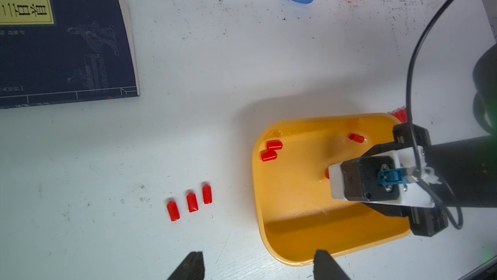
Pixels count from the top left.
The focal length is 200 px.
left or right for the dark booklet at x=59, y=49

left

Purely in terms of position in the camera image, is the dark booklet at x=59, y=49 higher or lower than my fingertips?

Higher.

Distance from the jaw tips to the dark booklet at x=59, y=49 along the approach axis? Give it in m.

Approximately 0.201m.

